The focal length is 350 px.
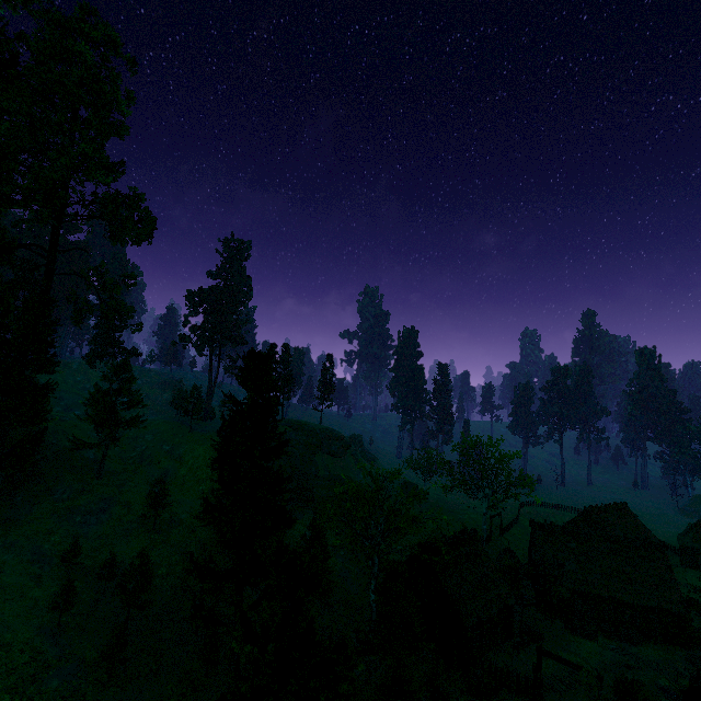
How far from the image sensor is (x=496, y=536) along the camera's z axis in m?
56.3

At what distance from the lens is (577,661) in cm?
2945

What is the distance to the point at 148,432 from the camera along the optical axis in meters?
63.2

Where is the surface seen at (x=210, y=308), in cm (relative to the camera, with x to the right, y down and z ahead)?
(-3070, -927, 7706)

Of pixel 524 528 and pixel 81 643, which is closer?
pixel 81 643

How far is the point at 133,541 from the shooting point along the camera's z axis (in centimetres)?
3966

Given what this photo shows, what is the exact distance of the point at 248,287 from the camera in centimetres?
7950

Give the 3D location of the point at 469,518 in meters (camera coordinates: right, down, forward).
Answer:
(21.67, 30.66, 63.91)

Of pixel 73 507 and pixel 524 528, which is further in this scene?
pixel 524 528

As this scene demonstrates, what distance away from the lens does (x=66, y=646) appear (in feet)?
86.8

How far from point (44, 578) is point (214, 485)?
885 inches

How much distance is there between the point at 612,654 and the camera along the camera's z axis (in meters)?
30.8

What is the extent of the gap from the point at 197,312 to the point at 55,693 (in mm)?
62505

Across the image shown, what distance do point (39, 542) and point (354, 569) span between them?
111 feet

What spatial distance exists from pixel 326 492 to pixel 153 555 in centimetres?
2453

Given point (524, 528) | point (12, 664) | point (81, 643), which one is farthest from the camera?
point (524, 528)

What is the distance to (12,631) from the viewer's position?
25969 millimetres

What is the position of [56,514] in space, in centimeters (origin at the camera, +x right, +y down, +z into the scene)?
(-3375, 1879, 4022)

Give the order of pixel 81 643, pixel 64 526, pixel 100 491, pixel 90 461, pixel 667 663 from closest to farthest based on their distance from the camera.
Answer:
pixel 81 643 → pixel 667 663 → pixel 64 526 → pixel 100 491 → pixel 90 461

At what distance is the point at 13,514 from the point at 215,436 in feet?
87.5

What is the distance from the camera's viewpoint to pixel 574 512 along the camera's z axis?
241 feet

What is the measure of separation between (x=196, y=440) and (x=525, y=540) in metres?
58.0
